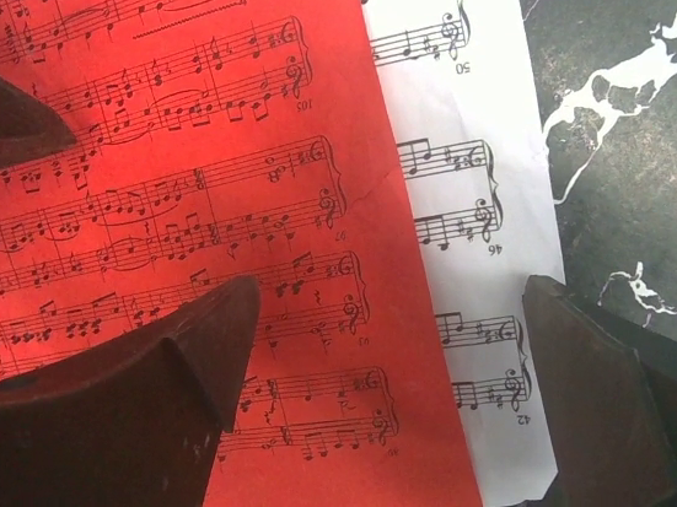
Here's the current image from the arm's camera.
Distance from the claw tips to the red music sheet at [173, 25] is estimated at 10 cm.
